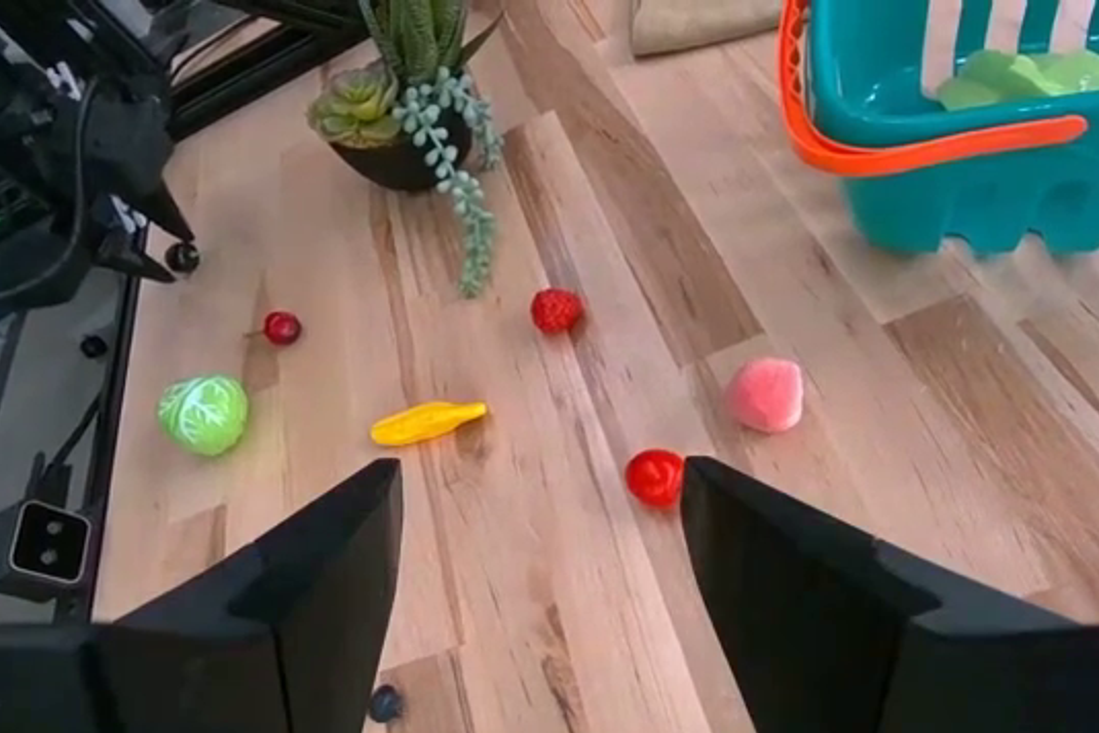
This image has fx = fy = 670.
**Question:** In a 1x2 grid whose cells are indexed by increasing x, which cell contains the pink ball, column 1 or column 0?
**Answer:** Column 1

**Question:** Reading the photo right to left like a line of Arabic text, do you come to the pink ball before or after the photo's centre?
**Answer:** Before

